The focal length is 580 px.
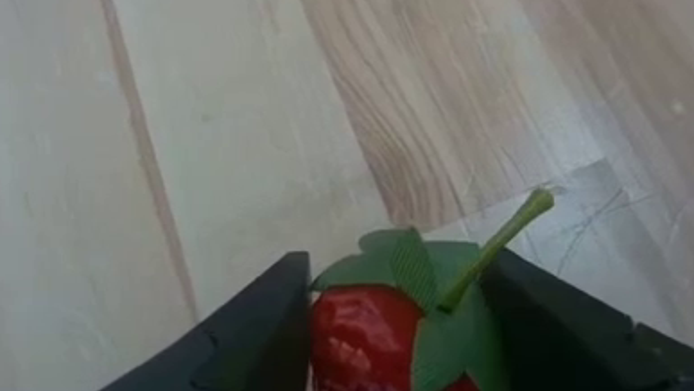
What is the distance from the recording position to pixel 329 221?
120 millimetres

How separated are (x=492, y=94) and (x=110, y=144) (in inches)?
3.41

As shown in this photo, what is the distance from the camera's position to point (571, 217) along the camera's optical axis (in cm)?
11.2

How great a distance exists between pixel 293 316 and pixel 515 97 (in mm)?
65

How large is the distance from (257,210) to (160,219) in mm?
22

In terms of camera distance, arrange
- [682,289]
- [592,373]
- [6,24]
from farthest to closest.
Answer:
[6,24], [682,289], [592,373]

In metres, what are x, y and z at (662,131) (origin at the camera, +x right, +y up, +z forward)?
(0.061, 0.012, 0.112)

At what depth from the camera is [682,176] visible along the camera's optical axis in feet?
0.360

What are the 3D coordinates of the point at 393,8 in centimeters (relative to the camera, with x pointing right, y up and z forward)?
(1.0, 4.2, 12.9)

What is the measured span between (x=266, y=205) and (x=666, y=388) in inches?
3.26

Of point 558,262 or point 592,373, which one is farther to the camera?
point 558,262

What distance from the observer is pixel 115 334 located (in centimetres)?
12.3

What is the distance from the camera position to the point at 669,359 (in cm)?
6.6

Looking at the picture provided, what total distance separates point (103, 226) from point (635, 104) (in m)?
0.115

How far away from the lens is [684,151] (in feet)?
0.363

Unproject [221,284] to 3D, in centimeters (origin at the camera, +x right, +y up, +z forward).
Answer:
(-2.6, -1.8, 12.2)

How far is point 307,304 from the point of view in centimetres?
9.9

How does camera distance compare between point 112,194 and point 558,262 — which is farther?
point 112,194

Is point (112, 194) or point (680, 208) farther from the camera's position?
point (112, 194)

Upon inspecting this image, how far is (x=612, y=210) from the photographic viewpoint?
0.111 m

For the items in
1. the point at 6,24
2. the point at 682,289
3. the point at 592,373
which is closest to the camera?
the point at 592,373

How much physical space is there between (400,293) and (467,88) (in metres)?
0.051

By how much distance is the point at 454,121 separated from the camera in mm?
120
